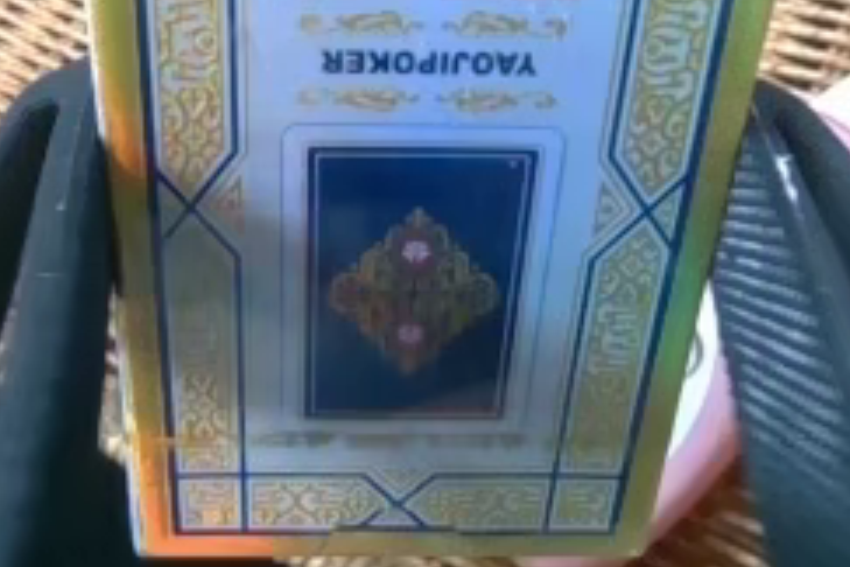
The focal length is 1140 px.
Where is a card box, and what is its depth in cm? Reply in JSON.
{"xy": [435, 106], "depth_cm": 11.5}
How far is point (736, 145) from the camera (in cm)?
11.8
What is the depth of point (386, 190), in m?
0.120
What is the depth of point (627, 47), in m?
0.112
